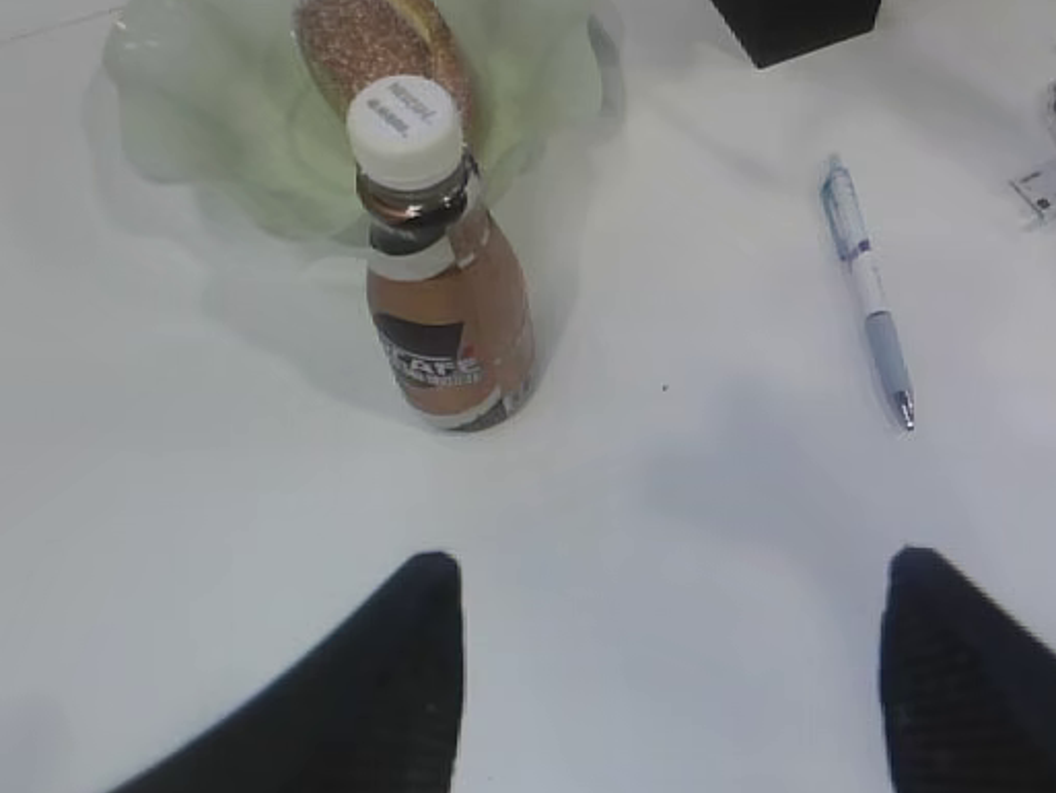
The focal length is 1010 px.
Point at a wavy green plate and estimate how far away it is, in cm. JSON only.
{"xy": [225, 112], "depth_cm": 48.5}
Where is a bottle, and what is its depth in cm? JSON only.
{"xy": [449, 297], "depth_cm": 34.3}
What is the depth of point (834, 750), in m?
0.369
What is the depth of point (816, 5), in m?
0.512
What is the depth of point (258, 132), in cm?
49.2
